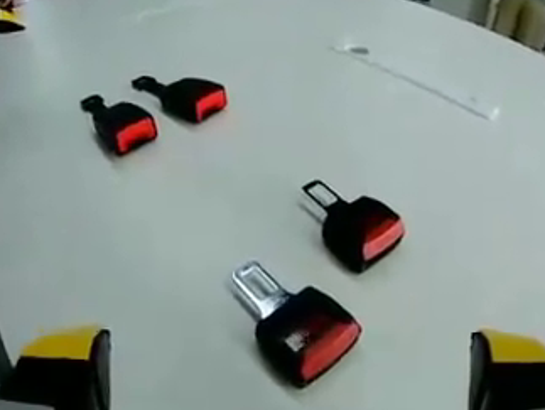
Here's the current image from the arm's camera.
[INFO] distance camera to pixel x=221, y=363: 20 centimeters.
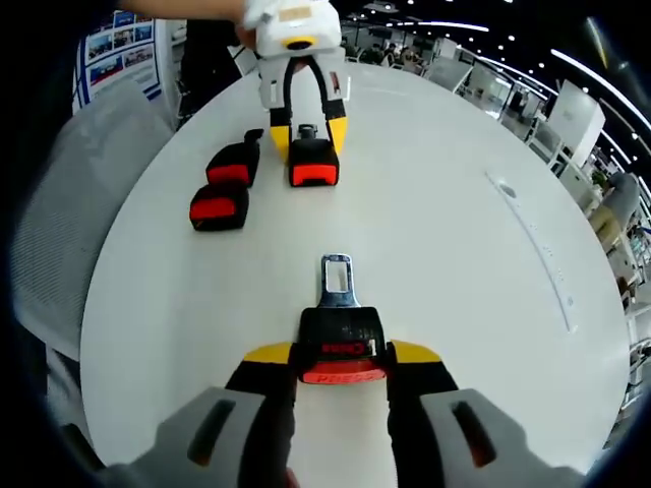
[INFO] distance camera to pixel x=352, y=86: 52 centimeters.
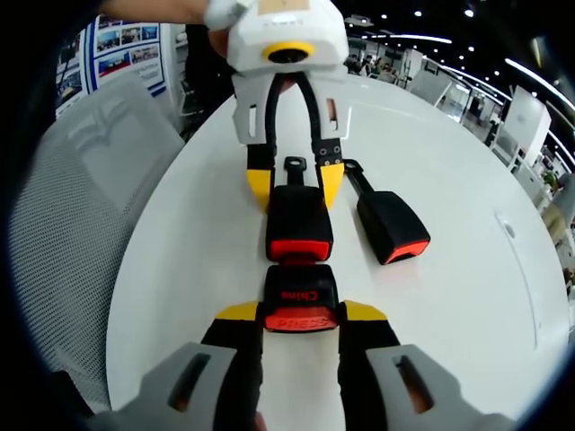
[INFO] distance camera to pixel x=349, y=230: 18 centimeters.
